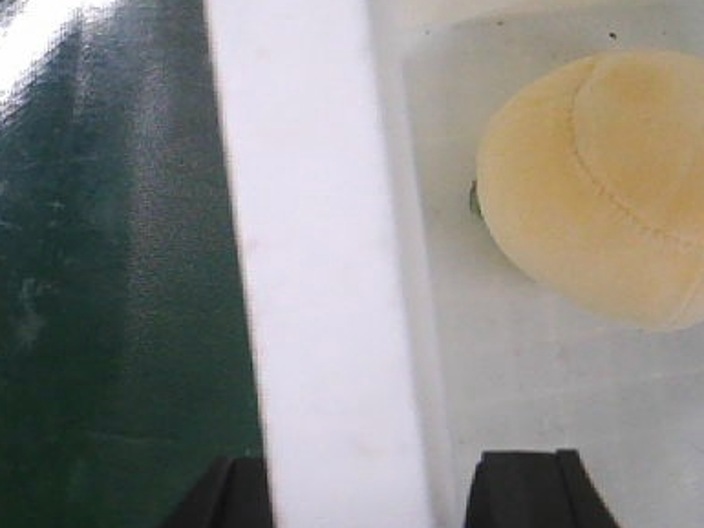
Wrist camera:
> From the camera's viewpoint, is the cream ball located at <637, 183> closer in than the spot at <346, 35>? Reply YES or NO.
NO
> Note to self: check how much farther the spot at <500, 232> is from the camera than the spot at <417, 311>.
15.8cm
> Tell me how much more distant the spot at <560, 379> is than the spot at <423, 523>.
21.0cm
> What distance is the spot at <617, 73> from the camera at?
23.9cm
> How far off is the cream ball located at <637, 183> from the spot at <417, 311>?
15.5cm
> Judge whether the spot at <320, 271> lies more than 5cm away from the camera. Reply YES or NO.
YES
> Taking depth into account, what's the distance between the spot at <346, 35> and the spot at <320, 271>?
2.4cm
